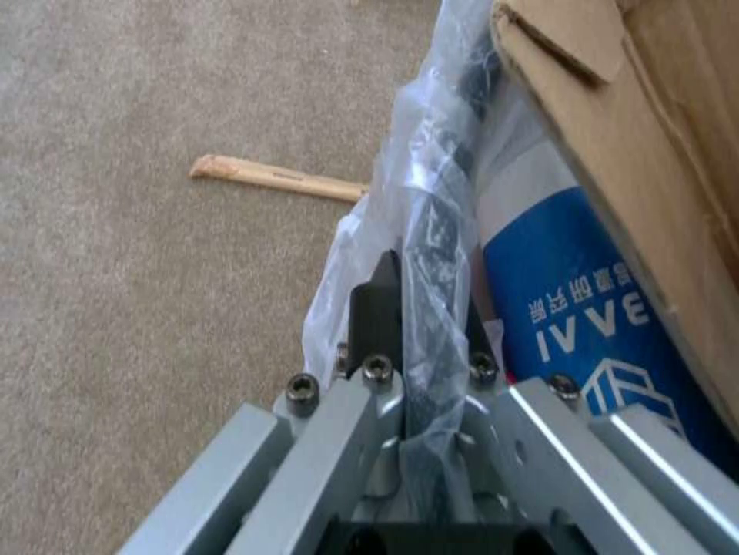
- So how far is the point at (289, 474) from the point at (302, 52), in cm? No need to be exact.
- 55 cm.
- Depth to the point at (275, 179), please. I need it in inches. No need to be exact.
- 17 in.
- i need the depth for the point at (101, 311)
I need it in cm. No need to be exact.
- 38 cm.
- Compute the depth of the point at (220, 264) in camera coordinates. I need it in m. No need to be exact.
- 0.41 m.
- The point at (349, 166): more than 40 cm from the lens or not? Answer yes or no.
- Yes.
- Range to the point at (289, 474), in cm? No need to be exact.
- 7 cm.
